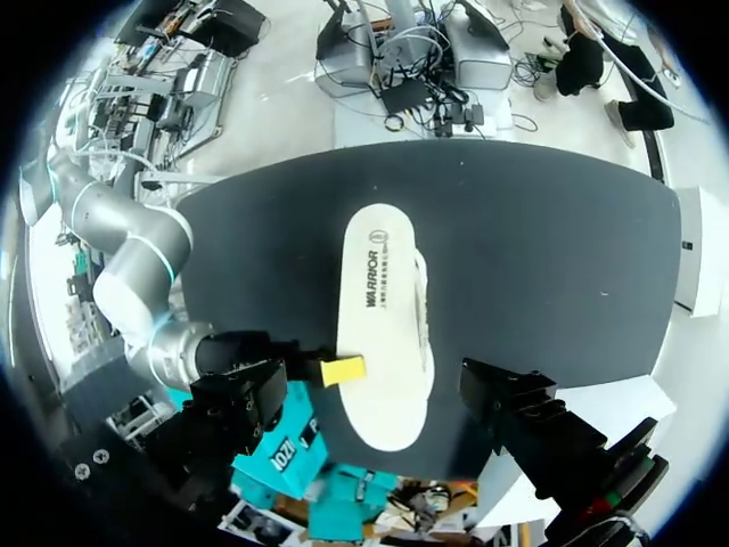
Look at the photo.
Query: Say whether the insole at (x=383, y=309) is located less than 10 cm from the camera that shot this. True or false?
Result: false
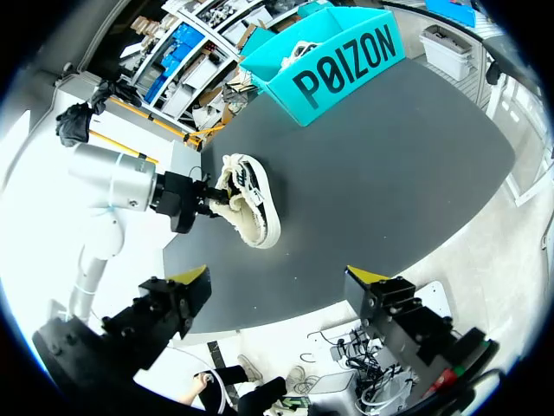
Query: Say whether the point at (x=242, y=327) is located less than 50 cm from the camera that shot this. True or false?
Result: true
